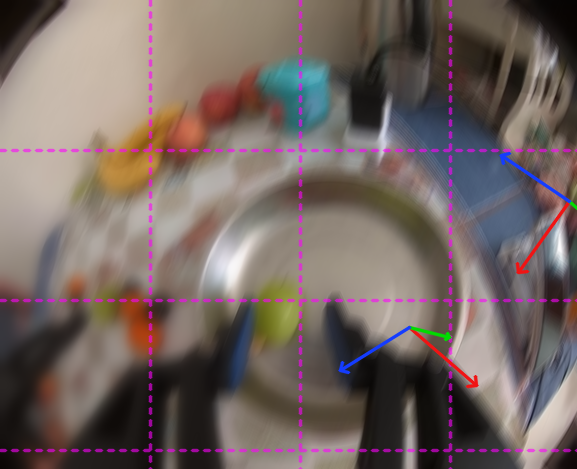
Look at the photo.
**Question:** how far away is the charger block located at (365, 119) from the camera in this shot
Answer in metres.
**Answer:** 0.203 m

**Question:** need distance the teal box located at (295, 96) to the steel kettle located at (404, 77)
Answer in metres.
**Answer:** 0.197 m

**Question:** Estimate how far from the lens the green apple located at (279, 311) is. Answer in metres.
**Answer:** 0.160 m

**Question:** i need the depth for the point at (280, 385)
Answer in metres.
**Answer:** 0.165 m

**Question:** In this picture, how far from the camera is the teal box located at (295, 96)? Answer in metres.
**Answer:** 0.228 m

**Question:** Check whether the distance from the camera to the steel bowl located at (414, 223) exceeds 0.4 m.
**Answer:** no

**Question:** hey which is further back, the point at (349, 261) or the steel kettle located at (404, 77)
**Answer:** the steel kettle located at (404, 77)

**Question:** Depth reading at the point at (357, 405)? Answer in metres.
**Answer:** 0.139 m

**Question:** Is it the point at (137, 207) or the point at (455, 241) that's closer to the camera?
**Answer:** the point at (455, 241)

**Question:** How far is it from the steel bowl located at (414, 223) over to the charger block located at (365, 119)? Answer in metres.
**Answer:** 0.125 m

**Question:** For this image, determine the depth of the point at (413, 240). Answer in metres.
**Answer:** 0.184 m

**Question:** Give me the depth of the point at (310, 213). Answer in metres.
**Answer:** 0.225 m

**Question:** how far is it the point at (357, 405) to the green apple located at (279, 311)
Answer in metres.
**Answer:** 0.104 m

